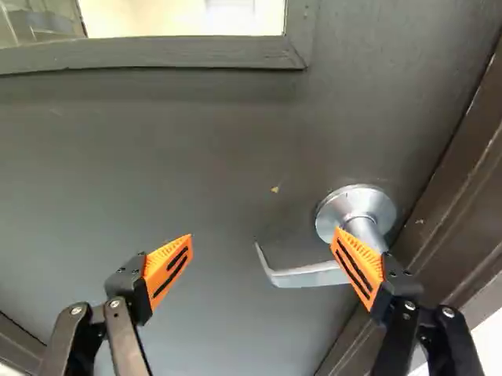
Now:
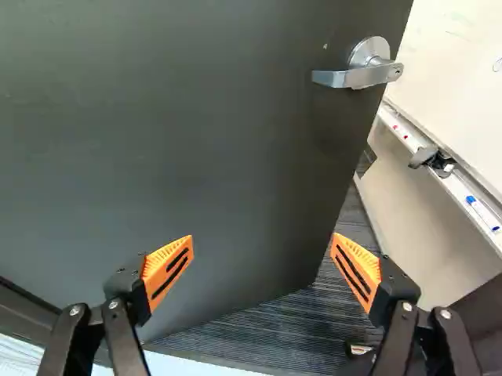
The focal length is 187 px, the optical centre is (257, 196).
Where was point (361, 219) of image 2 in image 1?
hidden
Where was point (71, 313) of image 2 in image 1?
on the gripper
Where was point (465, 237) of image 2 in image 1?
hidden
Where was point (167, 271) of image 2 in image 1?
on the gripper
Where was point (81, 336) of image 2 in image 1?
on the gripper
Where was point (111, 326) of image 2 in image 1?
on the gripper
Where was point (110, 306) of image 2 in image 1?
on the gripper
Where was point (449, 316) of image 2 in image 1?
on the gripper
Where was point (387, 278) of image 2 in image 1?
on the gripper
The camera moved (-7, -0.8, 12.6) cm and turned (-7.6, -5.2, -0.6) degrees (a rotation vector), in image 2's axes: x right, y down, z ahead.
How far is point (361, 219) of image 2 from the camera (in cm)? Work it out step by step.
Same point in image 1: hidden, so can't triangulate
Estimated depth ~ 132.4 cm
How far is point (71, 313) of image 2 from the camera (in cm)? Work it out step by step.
Same point in image 1: it moves with the camera, so can't triangulate
Estimated depth ~ 9.6 cm
